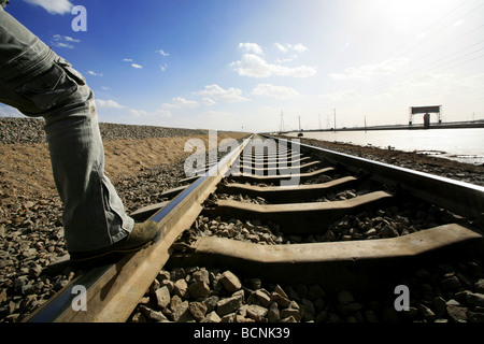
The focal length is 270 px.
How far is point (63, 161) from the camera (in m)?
0.605
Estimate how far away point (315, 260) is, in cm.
74.3
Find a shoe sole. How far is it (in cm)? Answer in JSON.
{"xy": [117, 251], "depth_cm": 68.6}
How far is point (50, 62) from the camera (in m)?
0.586
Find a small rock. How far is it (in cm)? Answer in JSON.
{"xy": [153, 314], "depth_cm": 63.0}
